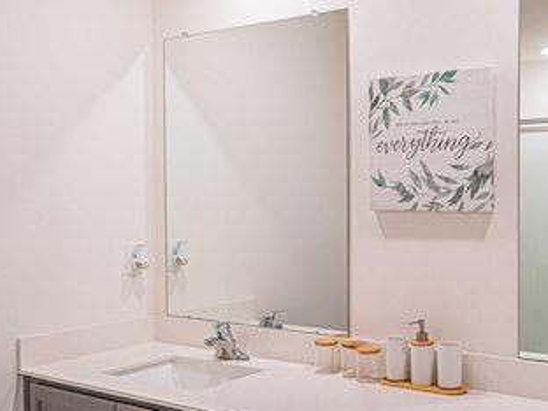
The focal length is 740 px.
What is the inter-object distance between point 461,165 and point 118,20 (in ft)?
4.83

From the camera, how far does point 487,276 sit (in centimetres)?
209

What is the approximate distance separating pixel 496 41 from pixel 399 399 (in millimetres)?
1054

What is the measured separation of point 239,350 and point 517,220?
3.64ft

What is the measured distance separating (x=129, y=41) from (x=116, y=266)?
85 cm

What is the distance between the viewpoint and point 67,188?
270 cm

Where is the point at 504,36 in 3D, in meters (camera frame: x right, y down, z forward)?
(0.66, -0.48, 2.05)

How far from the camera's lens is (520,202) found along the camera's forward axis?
2014 millimetres

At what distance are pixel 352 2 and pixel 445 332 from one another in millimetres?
1098

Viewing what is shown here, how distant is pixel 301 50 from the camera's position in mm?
2534

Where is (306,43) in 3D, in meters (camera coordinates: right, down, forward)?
(0.11, -0.55, 2.52)

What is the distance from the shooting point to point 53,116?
2.66 meters

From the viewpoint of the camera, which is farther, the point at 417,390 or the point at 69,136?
the point at 69,136

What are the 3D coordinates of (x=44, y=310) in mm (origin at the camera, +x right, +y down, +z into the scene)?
(-773, 358, 2644)

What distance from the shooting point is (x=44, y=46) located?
8.66 feet

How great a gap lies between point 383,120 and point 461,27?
0.37 m

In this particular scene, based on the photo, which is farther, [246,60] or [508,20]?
[246,60]

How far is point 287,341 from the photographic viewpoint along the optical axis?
2.56 metres

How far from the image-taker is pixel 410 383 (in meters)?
2.14

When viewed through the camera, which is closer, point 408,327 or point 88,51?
point 408,327

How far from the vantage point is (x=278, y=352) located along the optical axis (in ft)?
8.46
